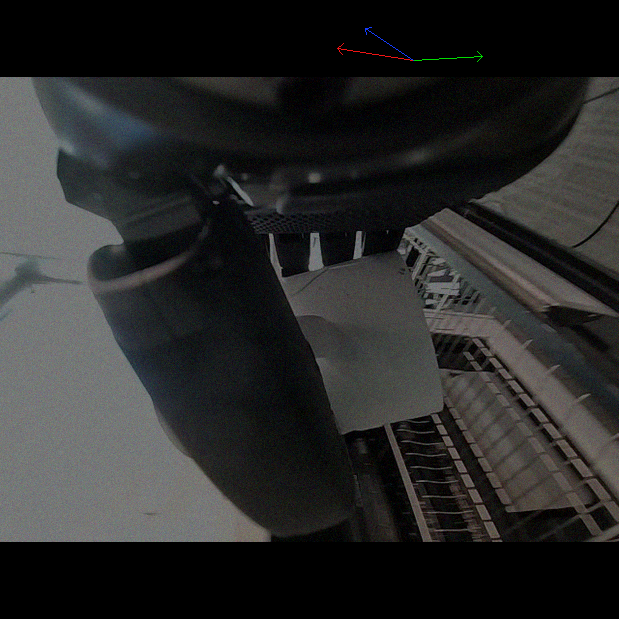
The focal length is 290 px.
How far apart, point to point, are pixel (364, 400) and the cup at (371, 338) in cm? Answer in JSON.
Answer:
{"estimate_cm": 2.4}
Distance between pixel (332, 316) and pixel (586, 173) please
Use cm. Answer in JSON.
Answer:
{"estimate_cm": 95.3}
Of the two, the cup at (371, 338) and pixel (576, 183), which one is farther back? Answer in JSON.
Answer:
{"estimate": "pixel (576, 183)"}
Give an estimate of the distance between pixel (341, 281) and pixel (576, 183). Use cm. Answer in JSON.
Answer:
{"estimate_cm": 94.5}
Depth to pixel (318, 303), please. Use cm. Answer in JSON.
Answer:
{"estimate_cm": 11.8}
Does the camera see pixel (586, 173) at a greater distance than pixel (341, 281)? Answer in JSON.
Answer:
{"estimate": true}
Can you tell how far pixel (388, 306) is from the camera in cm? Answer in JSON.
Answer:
{"estimate_cm": 11.3}
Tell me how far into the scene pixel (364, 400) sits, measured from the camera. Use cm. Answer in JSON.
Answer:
{"estimate_cm": 11.2}
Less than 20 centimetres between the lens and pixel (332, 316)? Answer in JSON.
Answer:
{"estimate": true}
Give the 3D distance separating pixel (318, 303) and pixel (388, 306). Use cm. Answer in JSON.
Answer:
{"estimate_cm": 2.7}
